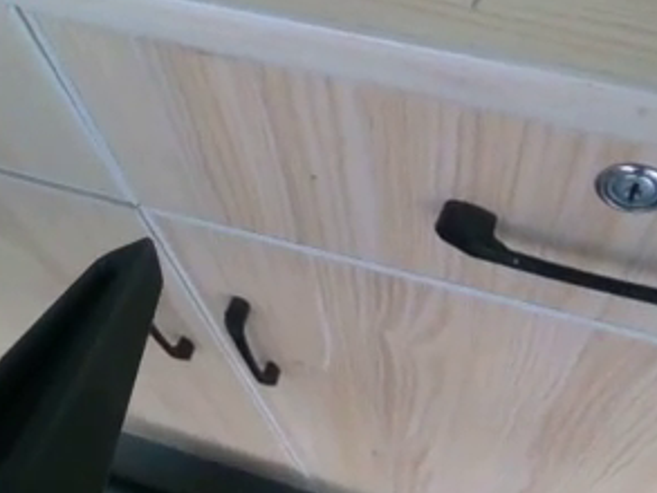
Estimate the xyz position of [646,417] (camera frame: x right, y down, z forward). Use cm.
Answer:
(19.5, 10.5, 42.4)

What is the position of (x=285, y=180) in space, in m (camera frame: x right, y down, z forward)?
(-0.016, -0.028, 0.317)

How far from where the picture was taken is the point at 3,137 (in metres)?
0.372

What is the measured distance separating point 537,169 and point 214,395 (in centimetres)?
52.6

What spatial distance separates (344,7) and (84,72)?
11.5 cm

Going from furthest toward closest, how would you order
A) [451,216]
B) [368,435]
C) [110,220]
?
[368,435] > [110,220] > [451,216]

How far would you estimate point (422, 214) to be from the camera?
30.5 centimetres

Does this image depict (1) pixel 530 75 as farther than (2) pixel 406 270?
No

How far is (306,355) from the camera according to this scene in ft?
1.695

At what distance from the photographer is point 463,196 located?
0.933ft

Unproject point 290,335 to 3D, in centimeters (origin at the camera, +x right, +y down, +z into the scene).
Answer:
(-2.2, 6.0, 48.9)

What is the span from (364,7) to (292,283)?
0.200m

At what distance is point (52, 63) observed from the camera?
0.300 m

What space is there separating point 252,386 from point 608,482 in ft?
1.011

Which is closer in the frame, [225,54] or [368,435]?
[225,54]

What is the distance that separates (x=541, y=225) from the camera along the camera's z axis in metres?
0.283

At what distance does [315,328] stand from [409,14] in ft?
0.866

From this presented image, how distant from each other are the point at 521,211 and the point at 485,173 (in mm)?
24

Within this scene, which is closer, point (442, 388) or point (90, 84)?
point (90, 84)

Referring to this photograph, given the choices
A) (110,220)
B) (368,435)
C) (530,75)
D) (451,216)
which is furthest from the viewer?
(368,435)

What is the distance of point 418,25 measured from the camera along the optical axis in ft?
0.769

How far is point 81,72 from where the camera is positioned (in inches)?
11.74

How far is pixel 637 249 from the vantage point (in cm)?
27.6
